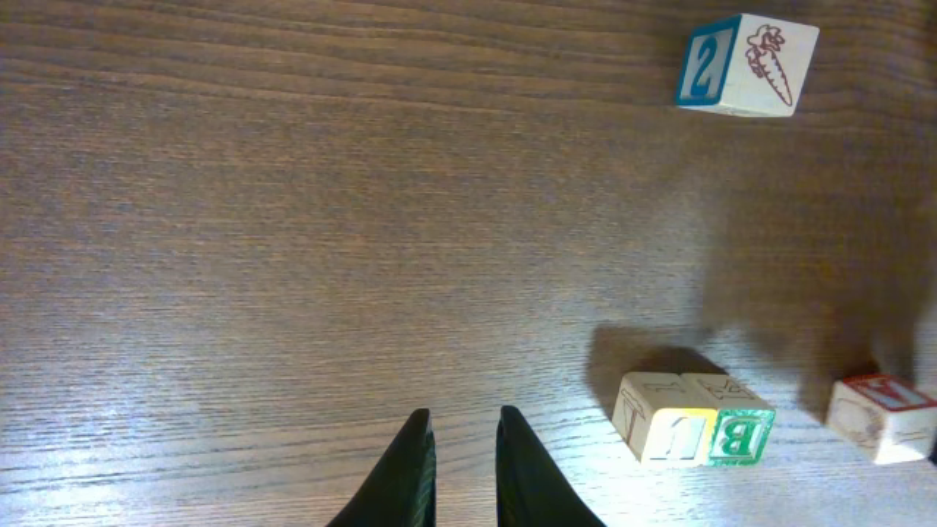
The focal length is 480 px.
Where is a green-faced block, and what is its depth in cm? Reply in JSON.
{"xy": [747, 415], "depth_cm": 20.7}
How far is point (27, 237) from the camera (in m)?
0.171
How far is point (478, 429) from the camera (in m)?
0.225
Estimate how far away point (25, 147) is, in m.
0.163
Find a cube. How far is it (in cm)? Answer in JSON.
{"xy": [750, 51], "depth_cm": 16.0}
